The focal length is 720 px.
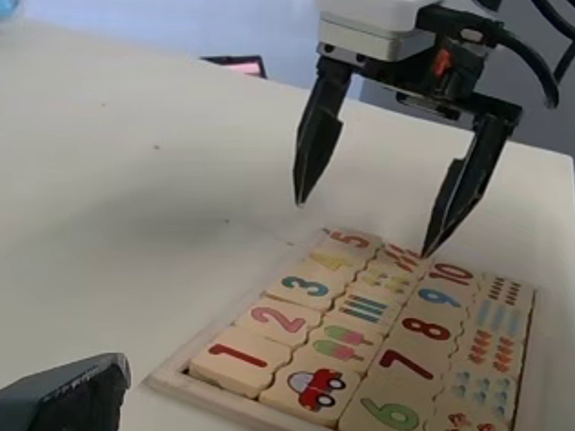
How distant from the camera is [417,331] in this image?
0.31m

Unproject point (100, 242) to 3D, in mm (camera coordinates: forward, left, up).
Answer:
(340, 88, -13)

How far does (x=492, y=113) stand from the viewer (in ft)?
1.20

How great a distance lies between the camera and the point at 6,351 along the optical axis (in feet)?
0.79

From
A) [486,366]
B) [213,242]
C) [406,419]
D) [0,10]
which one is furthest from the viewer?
[0,10]

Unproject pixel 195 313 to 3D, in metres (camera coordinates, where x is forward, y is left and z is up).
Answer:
(0.292, 0.038, -0.040)

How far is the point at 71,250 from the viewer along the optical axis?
12.90 inches

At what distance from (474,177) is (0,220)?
9.32 inches

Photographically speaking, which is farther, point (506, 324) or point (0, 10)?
point (0, 10)

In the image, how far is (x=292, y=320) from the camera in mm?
295

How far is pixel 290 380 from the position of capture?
9.92 inches

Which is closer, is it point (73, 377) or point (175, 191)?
point (73, 377)

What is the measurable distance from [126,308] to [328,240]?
0.14 metres

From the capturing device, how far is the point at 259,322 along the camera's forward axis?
0.948ft

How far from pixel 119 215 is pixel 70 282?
0.279ft

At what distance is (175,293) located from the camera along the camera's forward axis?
0.30m

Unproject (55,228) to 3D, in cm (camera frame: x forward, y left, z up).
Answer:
(34.6, 11.1, -0.6)

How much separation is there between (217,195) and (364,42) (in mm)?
139

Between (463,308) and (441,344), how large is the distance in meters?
0.04

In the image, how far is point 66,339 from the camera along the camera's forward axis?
10.00 inches

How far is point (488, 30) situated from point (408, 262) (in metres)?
0.12

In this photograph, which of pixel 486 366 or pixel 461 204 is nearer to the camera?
pixel 486 366

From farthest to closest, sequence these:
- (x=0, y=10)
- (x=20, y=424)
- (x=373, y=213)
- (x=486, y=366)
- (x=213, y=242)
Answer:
(x=0, y=10), (x=373, y=213), (x=213, y=242), (x=486, y=366), (x=20, y=424)
